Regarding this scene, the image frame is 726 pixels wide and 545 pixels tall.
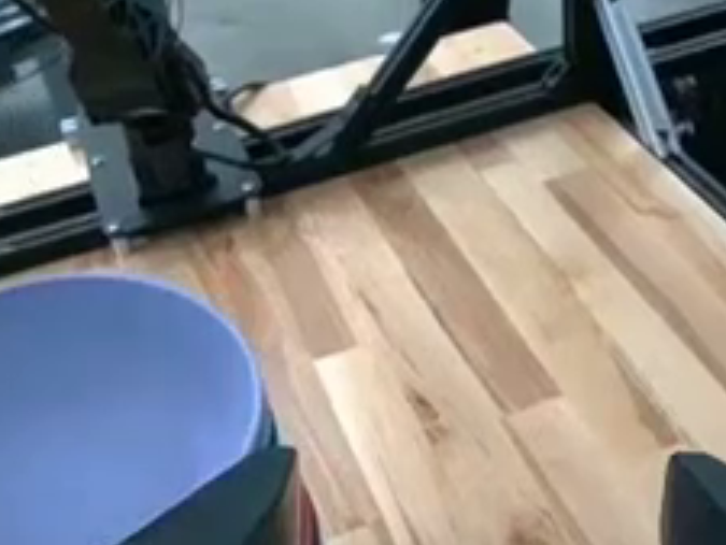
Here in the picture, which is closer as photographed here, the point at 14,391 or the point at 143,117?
the point at 14,391

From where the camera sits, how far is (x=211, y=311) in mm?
418

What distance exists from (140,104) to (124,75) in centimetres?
3.8

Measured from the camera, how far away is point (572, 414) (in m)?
0.629

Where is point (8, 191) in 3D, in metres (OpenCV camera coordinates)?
(-0.306, -0.069, 0.920)

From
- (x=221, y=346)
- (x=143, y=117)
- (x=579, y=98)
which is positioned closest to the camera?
(x=221, y=346)

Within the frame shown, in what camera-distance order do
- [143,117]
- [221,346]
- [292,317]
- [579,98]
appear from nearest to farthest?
[221,346] < [292,317] < [143,117] < [579,98]

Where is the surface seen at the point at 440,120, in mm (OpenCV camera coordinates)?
(66, -128, 895)

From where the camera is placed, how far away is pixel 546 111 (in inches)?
35.89

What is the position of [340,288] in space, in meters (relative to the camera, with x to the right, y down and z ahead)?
(-0.016, 0.012, 0.759)

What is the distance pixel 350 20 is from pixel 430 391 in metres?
2.531

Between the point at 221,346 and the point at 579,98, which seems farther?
the point at 579,98

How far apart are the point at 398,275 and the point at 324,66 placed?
216.6 cm

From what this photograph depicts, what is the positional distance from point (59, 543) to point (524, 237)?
44.6 centimetres

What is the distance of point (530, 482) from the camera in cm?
59.2

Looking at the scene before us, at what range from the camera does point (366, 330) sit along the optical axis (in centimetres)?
71.9

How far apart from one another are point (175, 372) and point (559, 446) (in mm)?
267

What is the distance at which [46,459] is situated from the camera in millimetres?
439

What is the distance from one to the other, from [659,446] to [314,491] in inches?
7.99

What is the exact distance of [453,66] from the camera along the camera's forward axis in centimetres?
97.0

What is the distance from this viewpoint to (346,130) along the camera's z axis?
866 mm

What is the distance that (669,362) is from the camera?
65.2 centimetres
